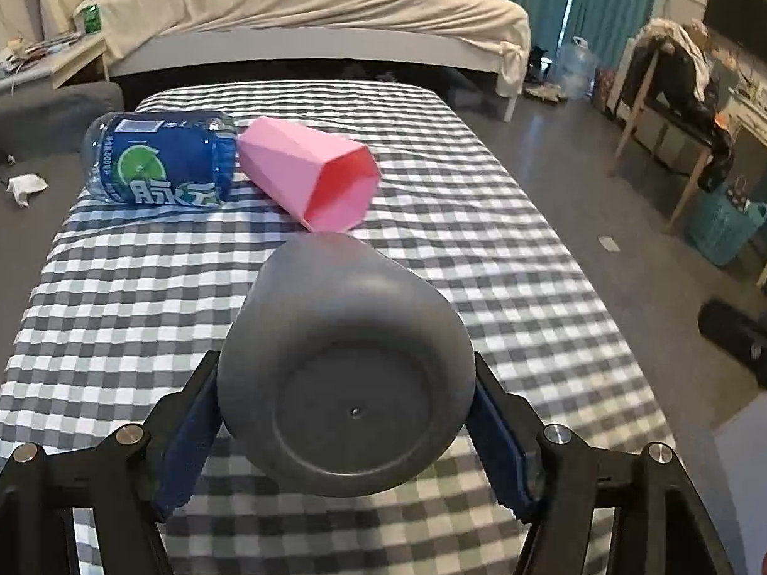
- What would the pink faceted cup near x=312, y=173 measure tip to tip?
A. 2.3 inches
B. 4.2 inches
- B
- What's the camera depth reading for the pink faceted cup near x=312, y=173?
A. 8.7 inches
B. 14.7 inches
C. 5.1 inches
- A
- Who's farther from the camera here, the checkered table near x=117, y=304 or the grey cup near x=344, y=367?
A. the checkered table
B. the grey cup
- A
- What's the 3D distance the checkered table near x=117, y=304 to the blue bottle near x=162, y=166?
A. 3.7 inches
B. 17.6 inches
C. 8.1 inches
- A
